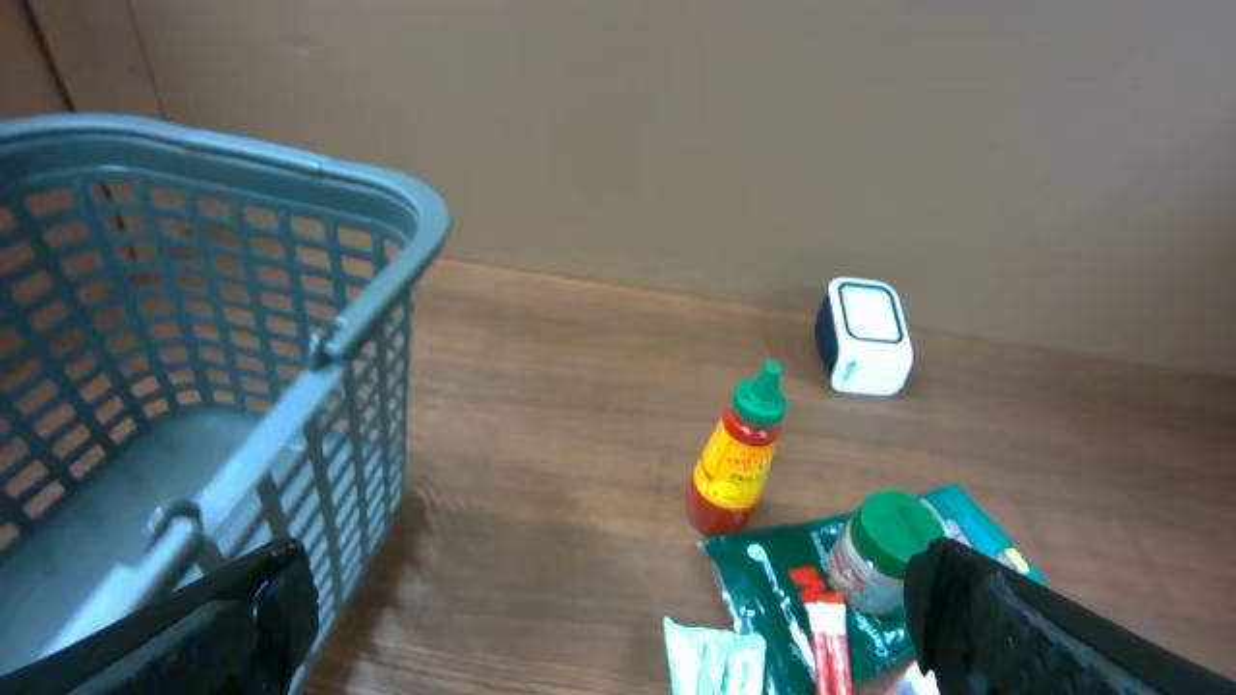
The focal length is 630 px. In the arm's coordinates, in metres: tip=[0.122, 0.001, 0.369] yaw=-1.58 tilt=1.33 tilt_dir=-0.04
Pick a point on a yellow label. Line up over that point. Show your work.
Yellow label: at (730, 470)
Where the gripper would land: below the picture
Gap right in the picture ≈ 0.128 m
Gap up in the picture ≈ 0.274 m
Picture right, in the arm's axes = (cos(yaw), sin(yaw)) = (cos(-1.58), sin(-1.58)) = (-0.009, -1.000)
Picture up, in the arm's axes = (-sin(yaw), cos(yaw)) = (1.000, -0.009)
Move = gap right × picture right + gap up × picture up = 0.128 × (-0.009, -1.000) + 0.274 × (1.000, -0.009) = (0.273, -0.130) m
Target = tip + move = (0.122, 0.001) + (0.273, -0.130) = (0.395, -0.129) m
Distance to move = √(0.273² + (-0.130)²) = 0.302 m
Lined up before the move (within 0.02 m)? 0.302 ≥ 0.02, so no
